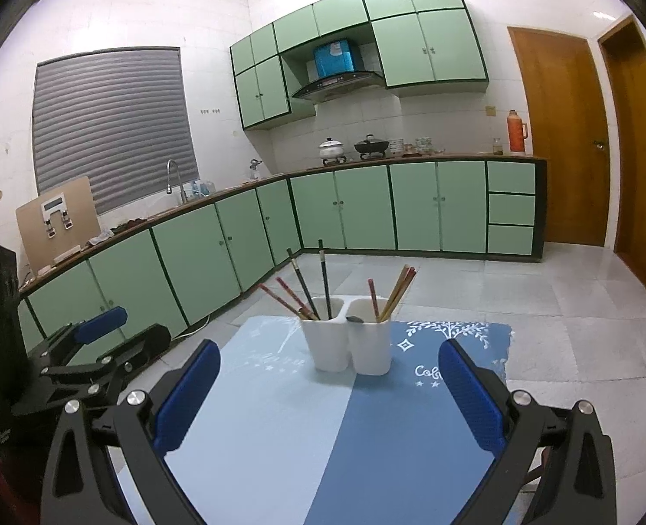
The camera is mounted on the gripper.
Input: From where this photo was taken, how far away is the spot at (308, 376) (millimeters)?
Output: It's 455 mm away.
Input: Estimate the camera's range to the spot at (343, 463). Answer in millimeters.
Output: Its depth is about 282 mm.
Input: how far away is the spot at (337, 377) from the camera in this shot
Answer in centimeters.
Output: 44.0 cm from the camera.
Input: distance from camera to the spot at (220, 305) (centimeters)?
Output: Approximately 175.0 cm.
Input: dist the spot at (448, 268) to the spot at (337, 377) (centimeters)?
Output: I get 159.4 cm.
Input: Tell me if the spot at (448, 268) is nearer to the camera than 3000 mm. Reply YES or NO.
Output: YES.
